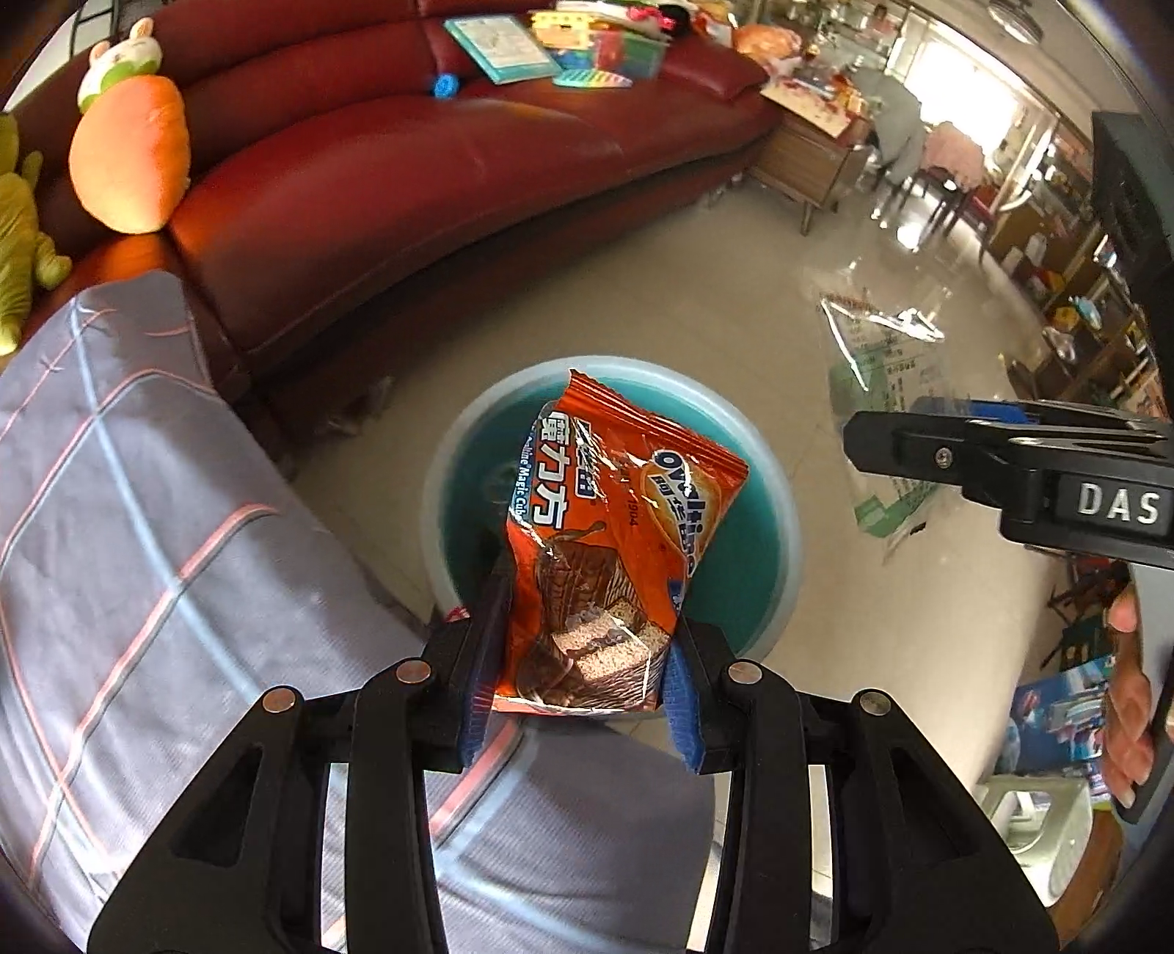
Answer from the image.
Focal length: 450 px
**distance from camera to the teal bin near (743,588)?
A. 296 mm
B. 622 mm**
A.

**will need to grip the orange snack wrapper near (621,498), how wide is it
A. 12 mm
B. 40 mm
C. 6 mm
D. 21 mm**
B.

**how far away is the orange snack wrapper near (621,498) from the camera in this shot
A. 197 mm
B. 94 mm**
B.

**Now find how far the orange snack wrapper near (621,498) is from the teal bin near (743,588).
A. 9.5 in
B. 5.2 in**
A.

